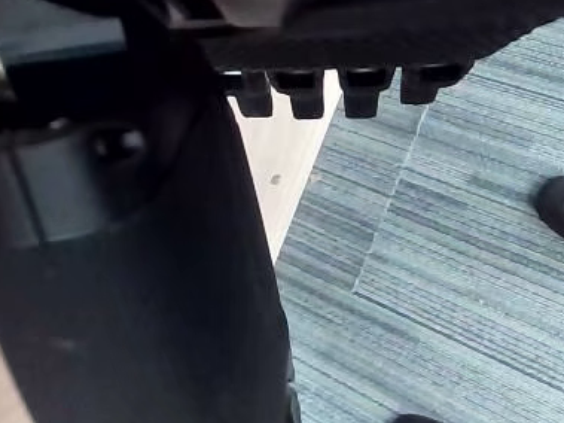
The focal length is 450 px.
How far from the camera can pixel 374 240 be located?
59.9 centimetres

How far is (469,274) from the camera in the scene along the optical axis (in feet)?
1.836

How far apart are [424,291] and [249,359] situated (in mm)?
551

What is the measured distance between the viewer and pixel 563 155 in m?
0.519

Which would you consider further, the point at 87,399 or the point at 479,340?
the point at 479,340

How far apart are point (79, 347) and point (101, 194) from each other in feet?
0.062

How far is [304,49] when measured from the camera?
0.222 ft

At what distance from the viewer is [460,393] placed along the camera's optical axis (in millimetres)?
567

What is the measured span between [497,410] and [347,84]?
1.889ft

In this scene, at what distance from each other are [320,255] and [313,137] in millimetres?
163

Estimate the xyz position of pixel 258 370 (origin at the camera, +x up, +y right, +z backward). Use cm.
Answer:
(-2.4, -0.3, -7.0)

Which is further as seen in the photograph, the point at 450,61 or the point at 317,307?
the point at 317,307

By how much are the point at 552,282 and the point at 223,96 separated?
577 millimetres

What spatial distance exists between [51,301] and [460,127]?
57.8 centimetres

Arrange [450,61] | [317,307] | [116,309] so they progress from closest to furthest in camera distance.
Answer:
[116,309] → [450,61] → [317,307]

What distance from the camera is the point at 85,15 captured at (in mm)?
50

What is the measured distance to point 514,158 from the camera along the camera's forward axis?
537 millimetres

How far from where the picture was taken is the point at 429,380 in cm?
58.0

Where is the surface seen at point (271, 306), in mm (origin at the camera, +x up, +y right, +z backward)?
(-16, -2, -76)

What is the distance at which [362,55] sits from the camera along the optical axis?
69 mm

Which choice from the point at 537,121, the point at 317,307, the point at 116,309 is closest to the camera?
the point at 116,309

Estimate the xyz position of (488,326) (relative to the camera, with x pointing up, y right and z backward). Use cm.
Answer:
(-14.3, 25.7, -55.4)

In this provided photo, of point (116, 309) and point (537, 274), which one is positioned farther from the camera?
point (537, 274)
